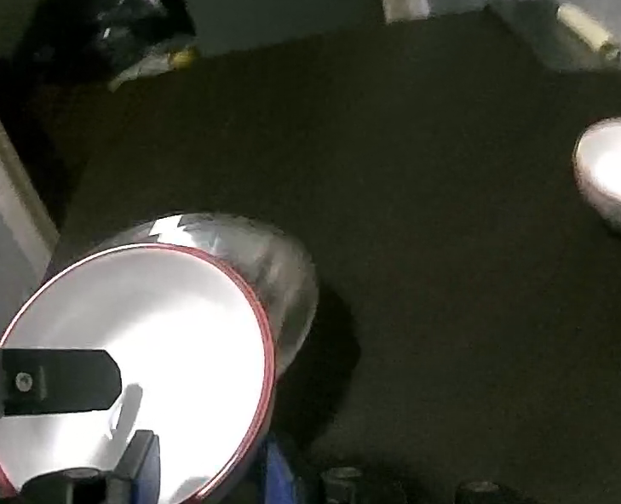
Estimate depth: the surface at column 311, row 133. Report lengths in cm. 49.3
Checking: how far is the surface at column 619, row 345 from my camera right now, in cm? 28.4
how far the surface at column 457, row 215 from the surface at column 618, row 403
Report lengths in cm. 15.9
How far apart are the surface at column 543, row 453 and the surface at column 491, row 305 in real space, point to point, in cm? 9.2
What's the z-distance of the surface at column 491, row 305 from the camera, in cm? 32.1
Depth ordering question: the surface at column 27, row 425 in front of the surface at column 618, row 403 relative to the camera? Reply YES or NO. YES.
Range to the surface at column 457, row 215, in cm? 38.1
